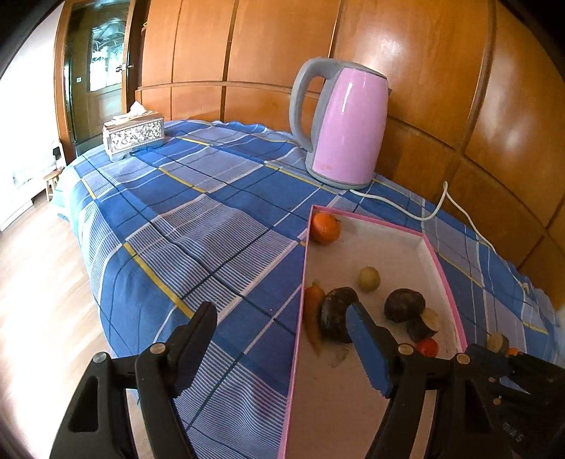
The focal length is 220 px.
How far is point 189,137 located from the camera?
0.551 metres

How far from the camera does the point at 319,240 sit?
264 millimetres

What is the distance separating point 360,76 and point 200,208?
0.347 meters

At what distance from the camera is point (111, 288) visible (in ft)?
0.666

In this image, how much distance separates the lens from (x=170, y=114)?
83.2 centimetres

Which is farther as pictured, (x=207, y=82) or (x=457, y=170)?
(x=207, y=82)

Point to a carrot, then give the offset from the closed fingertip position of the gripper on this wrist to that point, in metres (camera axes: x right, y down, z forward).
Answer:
(313, 317), offset (0.029, 0.029, 0.052)

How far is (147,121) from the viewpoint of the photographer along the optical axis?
0.416m

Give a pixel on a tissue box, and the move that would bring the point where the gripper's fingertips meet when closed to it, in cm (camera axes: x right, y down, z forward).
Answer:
(133, 132), offset (-37.8, -32.6, 27.5)

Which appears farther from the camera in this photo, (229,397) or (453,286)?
(453,286)

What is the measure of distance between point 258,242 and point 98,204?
30.3 centimetres

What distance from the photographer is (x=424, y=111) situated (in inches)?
14.29

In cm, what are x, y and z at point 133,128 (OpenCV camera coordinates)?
(-37.5, -30.0, 39.8)

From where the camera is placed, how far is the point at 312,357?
0.557 ft

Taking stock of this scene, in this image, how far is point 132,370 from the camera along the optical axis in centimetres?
5.8

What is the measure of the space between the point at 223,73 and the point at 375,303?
0.835 metres

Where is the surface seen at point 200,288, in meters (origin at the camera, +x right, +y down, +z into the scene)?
(-0.081, 0.043, 0.206)

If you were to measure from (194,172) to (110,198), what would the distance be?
0.174 m

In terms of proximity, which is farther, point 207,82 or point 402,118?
point 207,82
